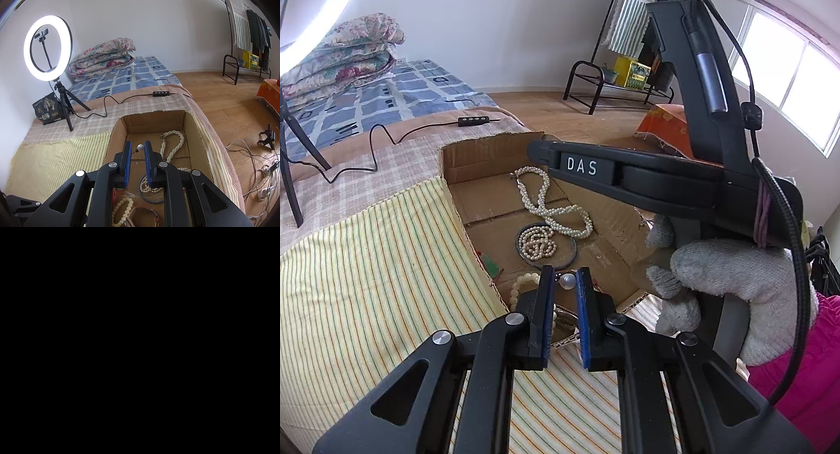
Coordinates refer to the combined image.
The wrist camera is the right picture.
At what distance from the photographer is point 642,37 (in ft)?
4.80

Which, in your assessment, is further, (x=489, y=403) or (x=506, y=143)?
(x=506, y=143)

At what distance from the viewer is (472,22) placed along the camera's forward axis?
1.00m

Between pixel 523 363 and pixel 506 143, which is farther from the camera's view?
pixel 506 143

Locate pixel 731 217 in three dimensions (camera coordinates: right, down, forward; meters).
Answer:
(0.060, -0.002, 0.066)

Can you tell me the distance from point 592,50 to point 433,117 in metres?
2.00

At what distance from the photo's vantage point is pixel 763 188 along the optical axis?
0.184ft

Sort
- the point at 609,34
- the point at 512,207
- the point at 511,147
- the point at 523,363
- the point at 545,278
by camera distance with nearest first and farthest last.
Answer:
the point at 523,363, the point at 545,278, the point at 512,207, the point at 511,147, the point at 609,34

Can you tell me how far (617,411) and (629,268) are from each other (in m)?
0.17

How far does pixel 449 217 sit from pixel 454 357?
0.23 metres

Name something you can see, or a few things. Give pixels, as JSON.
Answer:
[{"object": "window", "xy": [800, 83]}]

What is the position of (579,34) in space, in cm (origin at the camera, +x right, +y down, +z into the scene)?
(15.6, -164.5, 152.1)

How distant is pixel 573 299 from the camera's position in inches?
8.97

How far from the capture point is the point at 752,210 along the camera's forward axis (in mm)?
61

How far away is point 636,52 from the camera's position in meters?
1.58

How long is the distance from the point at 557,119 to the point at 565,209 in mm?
1324

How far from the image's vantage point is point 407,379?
0.05 metres

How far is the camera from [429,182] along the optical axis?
11.55 inches
